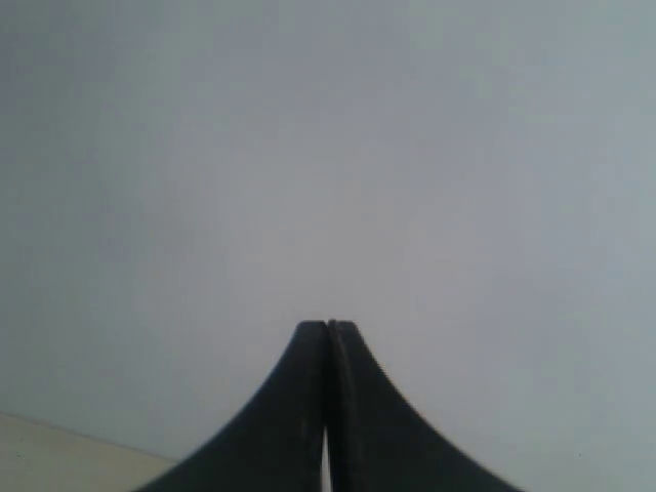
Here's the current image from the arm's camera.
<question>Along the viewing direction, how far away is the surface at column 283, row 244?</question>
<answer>approximately 63.0 centimeters</answer>
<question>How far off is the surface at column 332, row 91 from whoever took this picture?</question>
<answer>approximately 57.9 centimeters</answer>
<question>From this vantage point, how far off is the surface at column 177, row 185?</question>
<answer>approximately 62.1 centimeters</answer>
